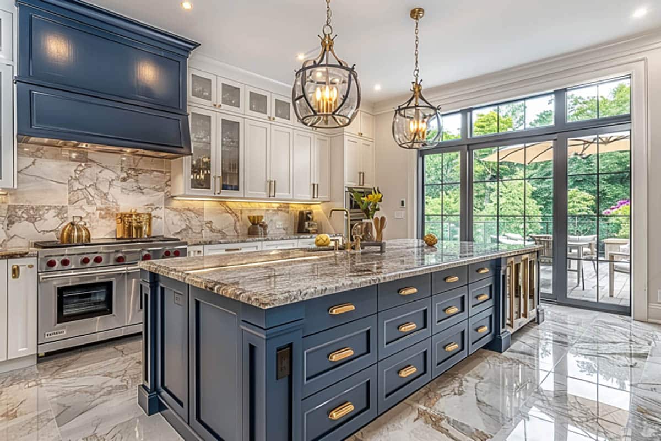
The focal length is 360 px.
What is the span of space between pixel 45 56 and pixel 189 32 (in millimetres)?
1235

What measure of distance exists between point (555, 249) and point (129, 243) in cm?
471

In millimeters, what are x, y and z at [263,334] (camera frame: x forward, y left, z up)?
(1283, 239, -407)

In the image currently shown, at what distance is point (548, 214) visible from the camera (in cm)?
443

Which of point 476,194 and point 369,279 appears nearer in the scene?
point 369,279

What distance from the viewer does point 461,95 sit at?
16.4 ft

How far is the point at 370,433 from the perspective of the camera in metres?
1.86

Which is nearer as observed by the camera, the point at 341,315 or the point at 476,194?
the point at 341,315

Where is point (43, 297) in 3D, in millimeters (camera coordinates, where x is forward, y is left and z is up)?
(2811, 2245, -602)

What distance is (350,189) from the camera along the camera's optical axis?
5.43 m

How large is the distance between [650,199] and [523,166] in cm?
132

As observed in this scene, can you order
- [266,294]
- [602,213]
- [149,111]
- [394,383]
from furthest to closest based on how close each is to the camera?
1. [602,213]
2. [149,111]
3. [394,383]
4. [266,294]

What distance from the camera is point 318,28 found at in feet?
11.6

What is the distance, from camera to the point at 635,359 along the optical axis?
9.08ft

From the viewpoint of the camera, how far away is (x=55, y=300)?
287 centimetres

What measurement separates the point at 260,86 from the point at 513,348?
408 centimetres

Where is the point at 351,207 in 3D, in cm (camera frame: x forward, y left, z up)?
(554, -32, 20)

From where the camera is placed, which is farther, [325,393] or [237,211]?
[237,211]

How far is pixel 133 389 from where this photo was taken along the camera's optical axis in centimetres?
234

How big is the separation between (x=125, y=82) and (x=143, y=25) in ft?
1.84

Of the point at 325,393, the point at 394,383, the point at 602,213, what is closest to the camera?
the point at 325,393

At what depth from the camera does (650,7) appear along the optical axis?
10.5 ft

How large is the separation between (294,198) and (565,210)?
3.41m
